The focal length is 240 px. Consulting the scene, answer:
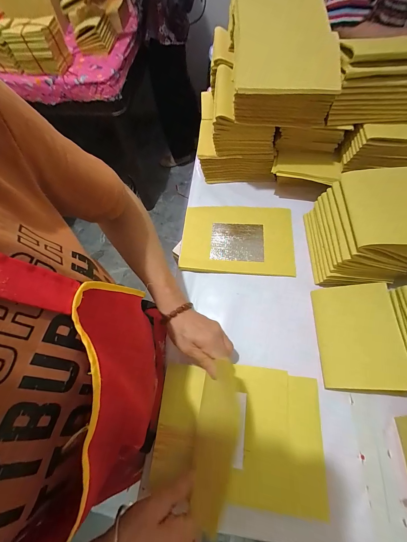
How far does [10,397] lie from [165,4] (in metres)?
1.562

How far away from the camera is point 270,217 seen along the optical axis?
1.682ft

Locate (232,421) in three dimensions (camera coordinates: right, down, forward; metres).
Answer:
(0.036, 0.190, 0.305)

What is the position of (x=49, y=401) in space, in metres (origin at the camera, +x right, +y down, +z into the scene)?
(-0.100, 0.085, 0.156)

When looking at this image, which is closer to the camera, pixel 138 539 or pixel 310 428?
pixel 138 539

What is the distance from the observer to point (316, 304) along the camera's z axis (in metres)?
0.436

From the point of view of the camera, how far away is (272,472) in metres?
0.322

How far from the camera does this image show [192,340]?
32.5 cm

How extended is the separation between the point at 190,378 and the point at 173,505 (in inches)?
5.54

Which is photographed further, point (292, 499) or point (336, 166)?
point (336, 166)

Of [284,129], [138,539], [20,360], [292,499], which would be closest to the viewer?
[20,360]

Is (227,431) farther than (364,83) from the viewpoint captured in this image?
No

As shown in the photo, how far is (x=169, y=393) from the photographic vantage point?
14.59 inches

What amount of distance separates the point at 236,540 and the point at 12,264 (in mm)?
1359

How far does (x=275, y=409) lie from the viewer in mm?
359

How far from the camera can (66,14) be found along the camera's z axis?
111.7 cm

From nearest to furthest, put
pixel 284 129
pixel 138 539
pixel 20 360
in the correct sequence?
pixel 20 360 → pixel 138 539 → pixel 284 129

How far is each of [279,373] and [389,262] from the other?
0.803 ft

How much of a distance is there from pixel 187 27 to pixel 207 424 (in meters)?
1.594

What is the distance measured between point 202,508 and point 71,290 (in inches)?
10.70

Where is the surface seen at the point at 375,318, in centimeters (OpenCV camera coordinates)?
(27.2, 7.6, 38.2)

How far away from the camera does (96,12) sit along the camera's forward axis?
40.63 inches

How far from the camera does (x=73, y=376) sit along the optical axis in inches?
6.66
